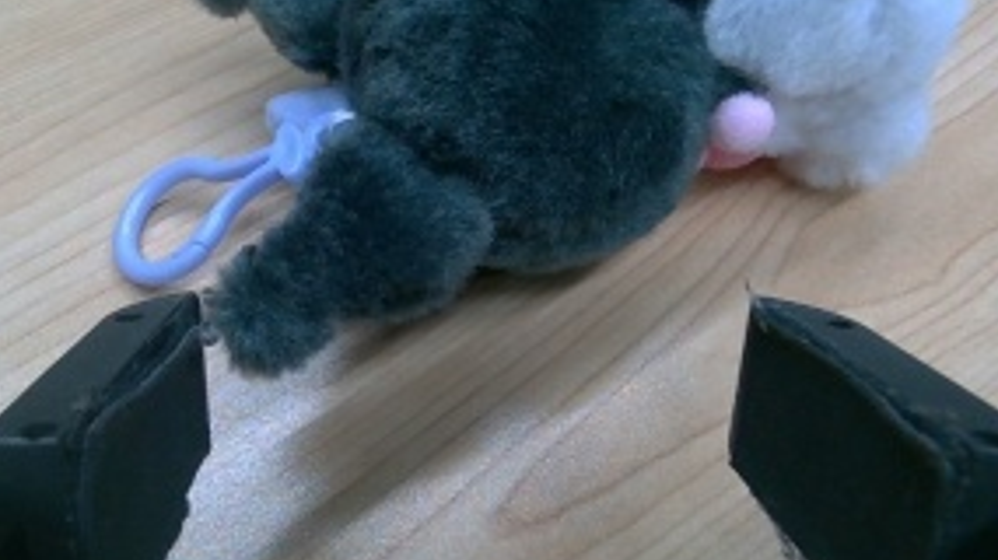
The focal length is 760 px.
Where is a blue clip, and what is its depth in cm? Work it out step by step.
Pixel: (302, 113)
Endpoints: (121, 266), (329, 89)
Size in pixels = √((329 − 121)² + (266 − 89)²) = 273 px
Physical size ≈ 5.1 cm
Depth = focal length × physical size ÷ size in pixels = 760 × 5.1 ÷ 273 = 14.2 cm
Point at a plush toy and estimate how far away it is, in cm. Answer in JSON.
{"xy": [530, 75], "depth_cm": 10.6}
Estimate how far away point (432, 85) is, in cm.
10.9
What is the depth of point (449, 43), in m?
0.109
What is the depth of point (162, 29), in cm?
18.4
